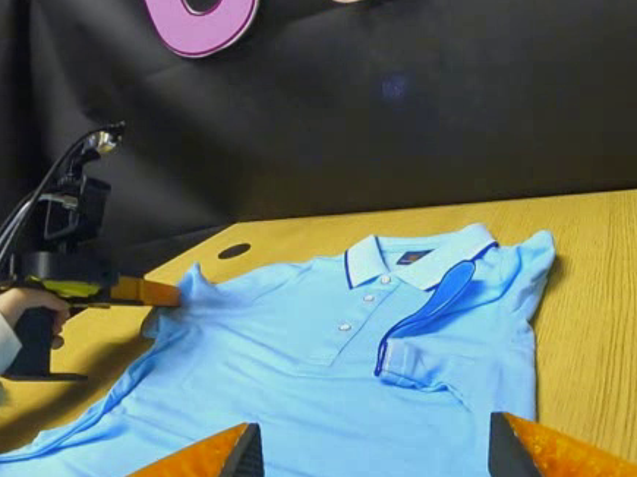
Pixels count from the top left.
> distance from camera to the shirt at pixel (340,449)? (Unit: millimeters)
264 millimeters.
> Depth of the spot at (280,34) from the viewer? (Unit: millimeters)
629 millimeters.
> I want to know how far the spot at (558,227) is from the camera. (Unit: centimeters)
46.4 centimeters.
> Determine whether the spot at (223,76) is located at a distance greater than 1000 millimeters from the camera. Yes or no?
No.
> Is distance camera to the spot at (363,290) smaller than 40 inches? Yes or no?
Yes.
